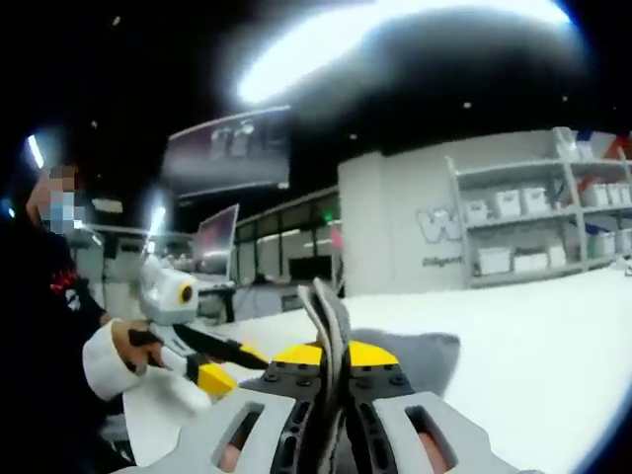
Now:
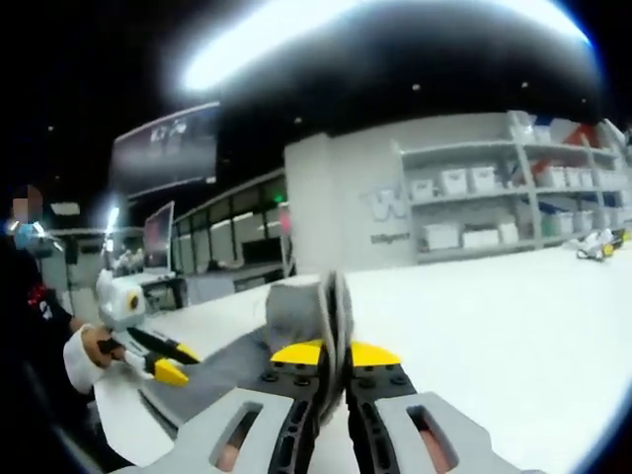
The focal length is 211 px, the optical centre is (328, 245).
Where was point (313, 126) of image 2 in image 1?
[367, 144]
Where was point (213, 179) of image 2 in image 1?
[286, 184]
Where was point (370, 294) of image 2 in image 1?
[449, 317]
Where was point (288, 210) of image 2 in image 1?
[340, 228]
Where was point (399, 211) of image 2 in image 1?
[452, 234]
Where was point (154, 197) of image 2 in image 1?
[214, 198]
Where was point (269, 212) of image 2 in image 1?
[318, 230]
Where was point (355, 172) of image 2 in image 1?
[408, 192]
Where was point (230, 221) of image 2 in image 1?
[278, 236]
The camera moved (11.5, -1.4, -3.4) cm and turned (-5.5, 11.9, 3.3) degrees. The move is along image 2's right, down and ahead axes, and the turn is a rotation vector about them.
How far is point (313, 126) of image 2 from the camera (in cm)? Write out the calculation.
Same point in image 1: (367, 144)
Lens distortion: too large to triangulate
Depth by eye ≈ 284.9 cm
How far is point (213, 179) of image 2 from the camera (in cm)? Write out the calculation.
Same point in image 1: (286, 184)
Lens distortion: too large to triangulate
Depth by eye ≈ 59.7 cm
